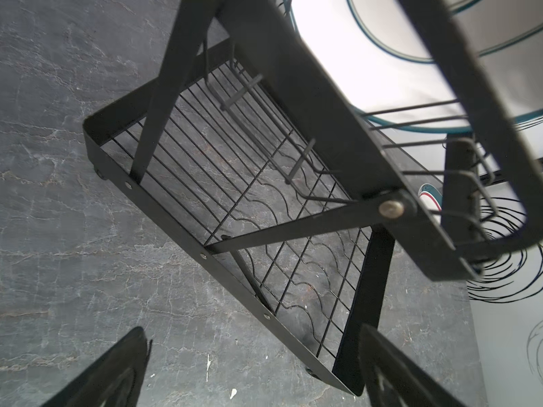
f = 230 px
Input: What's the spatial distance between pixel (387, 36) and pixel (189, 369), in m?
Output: 0.329 m
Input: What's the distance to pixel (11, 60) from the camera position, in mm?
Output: 218 mm
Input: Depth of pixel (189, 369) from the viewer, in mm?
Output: 244 mm
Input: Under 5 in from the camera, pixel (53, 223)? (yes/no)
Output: no
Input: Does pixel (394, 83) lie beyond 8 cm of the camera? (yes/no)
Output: yes
